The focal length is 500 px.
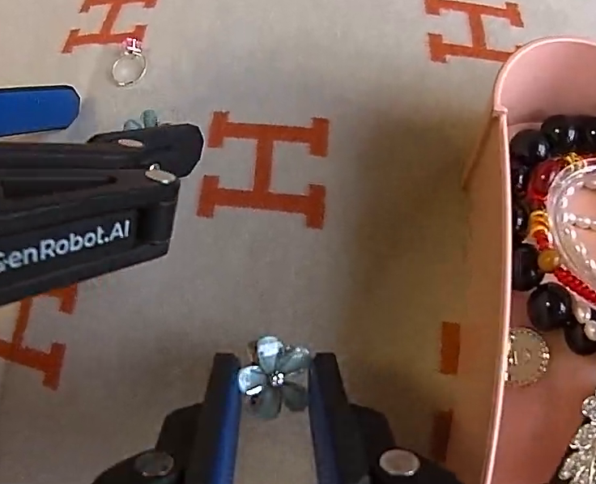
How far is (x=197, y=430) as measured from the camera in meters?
0.089

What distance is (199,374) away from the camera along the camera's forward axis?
156mm

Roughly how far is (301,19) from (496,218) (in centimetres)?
13.2

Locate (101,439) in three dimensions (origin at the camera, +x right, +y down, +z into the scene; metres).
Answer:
(-0.067, 0.068, 0.151)

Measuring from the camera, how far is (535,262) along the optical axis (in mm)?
143

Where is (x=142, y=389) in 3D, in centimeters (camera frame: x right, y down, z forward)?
(-5.2, 5.0, 15.6)

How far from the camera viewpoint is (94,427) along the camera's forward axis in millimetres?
153

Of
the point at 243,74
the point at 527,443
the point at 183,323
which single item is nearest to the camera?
the point at 527,443

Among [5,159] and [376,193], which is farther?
[376,193]

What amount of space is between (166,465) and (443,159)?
140 mm

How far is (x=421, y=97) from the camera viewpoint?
0.602 ft

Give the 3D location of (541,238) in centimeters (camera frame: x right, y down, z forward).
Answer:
(7.4, -0.1, 13.9)

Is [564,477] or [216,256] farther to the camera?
[216,256]

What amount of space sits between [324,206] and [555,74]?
94 mm

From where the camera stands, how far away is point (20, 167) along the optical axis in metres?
0.094

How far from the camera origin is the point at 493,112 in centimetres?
12.4

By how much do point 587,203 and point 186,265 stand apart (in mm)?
146

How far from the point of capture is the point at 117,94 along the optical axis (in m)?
0.199

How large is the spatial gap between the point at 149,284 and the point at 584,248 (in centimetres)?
15.0

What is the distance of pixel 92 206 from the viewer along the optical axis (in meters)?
0.094

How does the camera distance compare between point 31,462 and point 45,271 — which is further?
point 31,462

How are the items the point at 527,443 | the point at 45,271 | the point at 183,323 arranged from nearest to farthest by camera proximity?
the point at 45,271
the point at 527,443
the point at 183,323

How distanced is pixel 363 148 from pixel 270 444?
0.108 meters
